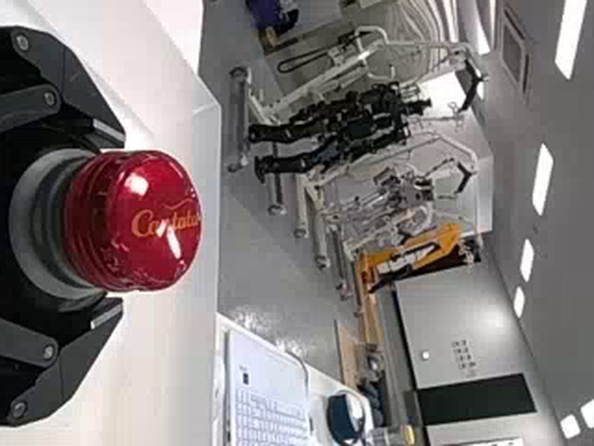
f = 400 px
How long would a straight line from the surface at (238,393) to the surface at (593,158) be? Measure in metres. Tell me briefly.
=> Roughly 4.07 m in a straight line.
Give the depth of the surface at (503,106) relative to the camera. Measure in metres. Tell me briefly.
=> About 5.34 m from the camera.
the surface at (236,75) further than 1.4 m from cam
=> yes
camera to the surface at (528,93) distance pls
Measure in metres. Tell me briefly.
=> I'd say 4.53 m.
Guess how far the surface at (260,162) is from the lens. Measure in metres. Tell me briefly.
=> I'd say 3.02 m.
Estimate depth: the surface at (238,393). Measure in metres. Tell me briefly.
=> The camera is 0.67 m from the surface at (238,393).
